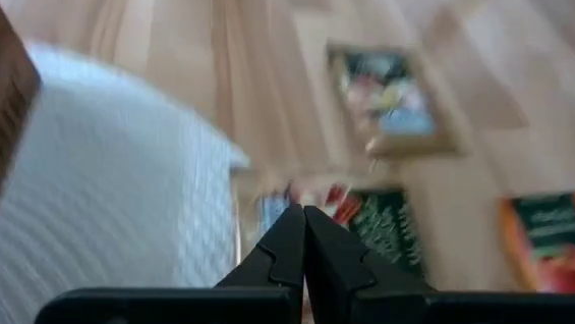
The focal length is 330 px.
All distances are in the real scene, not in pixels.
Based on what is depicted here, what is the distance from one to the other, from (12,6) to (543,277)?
0.298m

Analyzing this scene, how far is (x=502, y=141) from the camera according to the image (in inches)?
7.53

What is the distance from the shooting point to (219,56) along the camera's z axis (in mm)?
186

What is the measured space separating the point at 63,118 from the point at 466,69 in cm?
23.6

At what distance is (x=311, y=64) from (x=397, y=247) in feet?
0.376

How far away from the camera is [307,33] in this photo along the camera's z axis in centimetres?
21.2

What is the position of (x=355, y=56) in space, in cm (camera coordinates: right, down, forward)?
(4.1, -6.4, 20.3)

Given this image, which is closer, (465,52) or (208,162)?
(208,162)

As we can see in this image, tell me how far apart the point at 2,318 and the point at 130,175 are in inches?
2.43

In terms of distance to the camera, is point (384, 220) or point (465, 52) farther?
point (465, 52)

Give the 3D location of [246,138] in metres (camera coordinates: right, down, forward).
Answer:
(-0.020, -0.011, 0.159)

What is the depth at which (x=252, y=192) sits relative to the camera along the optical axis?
0.463ft

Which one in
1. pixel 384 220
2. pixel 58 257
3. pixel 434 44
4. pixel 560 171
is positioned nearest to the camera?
pixel 58 257

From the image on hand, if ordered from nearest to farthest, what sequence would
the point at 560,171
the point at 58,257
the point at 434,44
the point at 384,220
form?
the point at 58,257 < the point at 384,220 < the point at 560,171 < the point at 434,44

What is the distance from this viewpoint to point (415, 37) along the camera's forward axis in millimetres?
232

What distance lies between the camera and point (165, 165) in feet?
0.463

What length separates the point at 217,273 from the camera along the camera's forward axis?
121 mm

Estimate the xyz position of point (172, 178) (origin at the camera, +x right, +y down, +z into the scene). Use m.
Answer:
(-0.049, 0.007, 0.138)

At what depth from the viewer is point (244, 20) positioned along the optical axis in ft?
0.679

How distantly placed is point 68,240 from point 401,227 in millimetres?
131

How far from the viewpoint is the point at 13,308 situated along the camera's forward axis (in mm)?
103
